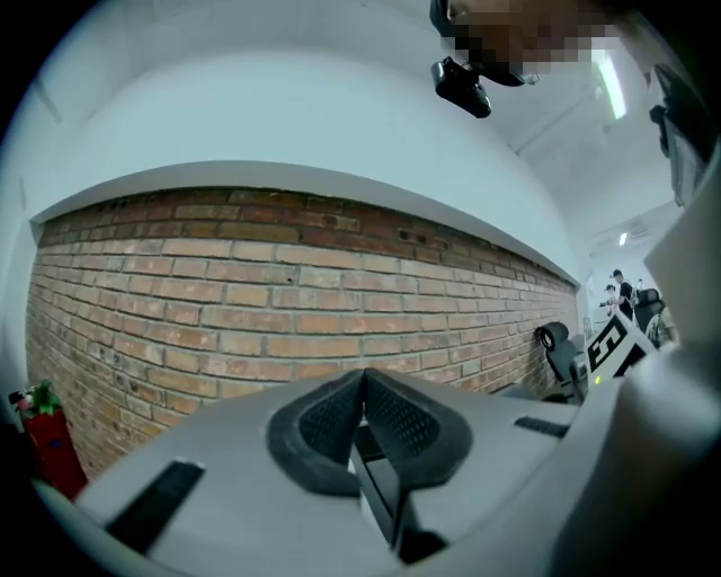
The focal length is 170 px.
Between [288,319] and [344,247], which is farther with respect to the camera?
[344,247]

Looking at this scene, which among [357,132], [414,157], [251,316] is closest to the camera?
[251,316]

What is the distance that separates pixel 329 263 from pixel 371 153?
323 mm

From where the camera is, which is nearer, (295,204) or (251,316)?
(251,316)

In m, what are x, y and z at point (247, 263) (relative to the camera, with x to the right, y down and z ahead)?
(-0.287, -0.060, 0.378)

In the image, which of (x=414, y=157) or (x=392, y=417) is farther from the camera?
(x=414, y=157)

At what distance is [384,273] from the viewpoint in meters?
0.489

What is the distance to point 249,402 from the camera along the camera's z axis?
60mm

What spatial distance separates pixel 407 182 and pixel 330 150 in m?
0.216

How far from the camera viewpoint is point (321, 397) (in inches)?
2.83

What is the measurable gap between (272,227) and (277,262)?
103 millimetres

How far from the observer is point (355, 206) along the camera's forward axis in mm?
504

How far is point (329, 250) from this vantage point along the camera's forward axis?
17.76 inches

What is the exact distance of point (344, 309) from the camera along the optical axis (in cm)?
43.2

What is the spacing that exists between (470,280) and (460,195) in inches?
12.61

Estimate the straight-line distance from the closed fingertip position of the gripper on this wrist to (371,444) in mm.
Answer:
315

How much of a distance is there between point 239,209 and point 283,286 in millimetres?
265

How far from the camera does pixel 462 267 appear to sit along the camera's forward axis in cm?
60.3

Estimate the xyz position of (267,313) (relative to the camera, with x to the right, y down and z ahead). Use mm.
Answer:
(-224, 63, 370)

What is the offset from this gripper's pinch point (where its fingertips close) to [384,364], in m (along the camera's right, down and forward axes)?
(0.053, 0.155, 0.322)

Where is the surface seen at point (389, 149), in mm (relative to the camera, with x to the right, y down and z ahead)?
(81, -411, 421)

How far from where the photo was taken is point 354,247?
0.476 m

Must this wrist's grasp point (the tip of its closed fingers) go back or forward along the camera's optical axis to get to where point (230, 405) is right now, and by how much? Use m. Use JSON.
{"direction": "back", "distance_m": 0.055}

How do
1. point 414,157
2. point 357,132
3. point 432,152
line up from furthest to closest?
point 432,152
point 414,157
point 357,132

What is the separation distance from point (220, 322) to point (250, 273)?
14.1cm

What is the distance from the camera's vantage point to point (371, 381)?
0.098 metres

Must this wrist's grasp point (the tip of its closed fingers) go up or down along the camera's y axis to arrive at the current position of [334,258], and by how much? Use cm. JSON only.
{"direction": "up", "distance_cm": 13.1}
